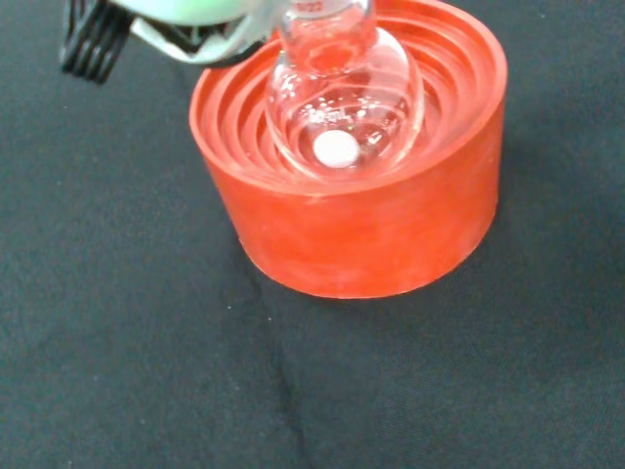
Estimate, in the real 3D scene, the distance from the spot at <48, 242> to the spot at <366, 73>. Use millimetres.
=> 139 mm
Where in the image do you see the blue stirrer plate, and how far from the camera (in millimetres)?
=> no blue stirrer plate in view
